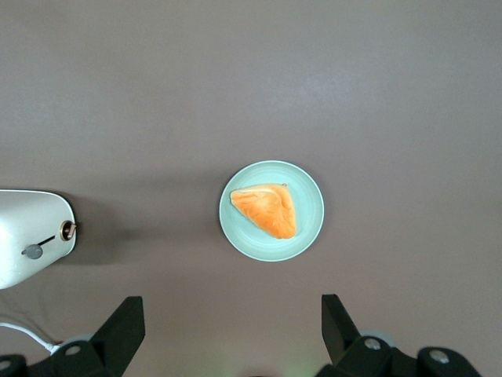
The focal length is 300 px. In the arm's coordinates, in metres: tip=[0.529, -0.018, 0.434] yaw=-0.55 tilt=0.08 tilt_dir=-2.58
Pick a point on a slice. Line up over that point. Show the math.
Slice: at (267, 204)
Where the gripper would land: (257, 172)
Offset right in the picture ≈ 0.018 m
Offset up in the picture ≈ -0.055 m
Picture right, in the arm's axes = (cos(yaw), sin(yaw)) = (cos(-0.55), sin(-0.55)) = (0.853, -0.523)
Picture up, in the arm's axes = (-sin(yaw), cos(yaw)) = (0.523, 0.853)
Move = offset right × picture right + offset up × picture up = 0.018 × (0.853, -0.523) + (-0.055) × (0.523, 0.853) = (-0.013, -0.056) m
Goal = tip + move = (0.529, -0.018) + (-0.013, -0.056) = (0.516, -0.074) m
Distance to move = √((-0.013)² + (-0.056)²) = 0.057 m
Already lined up (within 0.02 m)? 0.057 ≥ 0.02, so no
